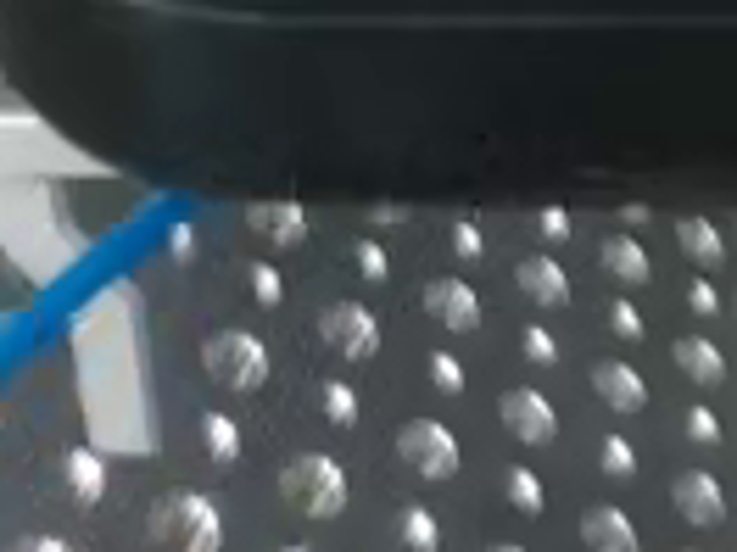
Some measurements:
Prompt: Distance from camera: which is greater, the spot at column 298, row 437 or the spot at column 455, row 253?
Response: The spot at column 455, row 253.

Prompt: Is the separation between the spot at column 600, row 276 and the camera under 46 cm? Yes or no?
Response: Yes.

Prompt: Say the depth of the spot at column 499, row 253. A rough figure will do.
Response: 26 cm.

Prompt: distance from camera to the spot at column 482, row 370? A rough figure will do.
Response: 24 cm.

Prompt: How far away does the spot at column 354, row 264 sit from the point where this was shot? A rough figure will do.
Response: 24 cm.

